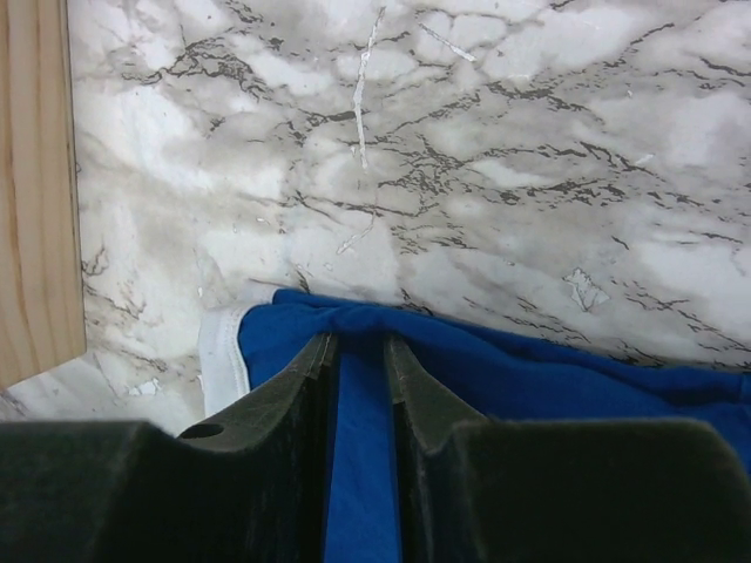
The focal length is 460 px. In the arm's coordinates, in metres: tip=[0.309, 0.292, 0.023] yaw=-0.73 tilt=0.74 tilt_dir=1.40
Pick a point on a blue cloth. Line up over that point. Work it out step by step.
Blue cloth: pixel (514, 378)
Where the gripper would land: (361, 344)
Gap right in the picture ≈ 0.049 m
Gap up in the picture ≈ -0.003 m
Picture right, in the arm's axes = (cos(yaw), sin(yaw)) = (cos(-0.73), sin(-0.73)) = (0.745, -0.667)
Picture up, in the arm's axes = (-sin(yaw), cos(yaw)) = (0.667, 0.745)
Move = gap right · picture right + gap up · picture up = 0.049 · (0.745, -0.667) + (-0.003) · (0.667, 0.745) = (0.035, -0.035) m
Goal = tip + move = (0.309, 0.292) + (0.035, -0.035) = (0.344, 0.257) m
Length of the move = √(0.035² + (-0.035)²) = 0.049 m
Lined up before the move (within 0.02 m)? 0.049 ≥ 0.02, so no
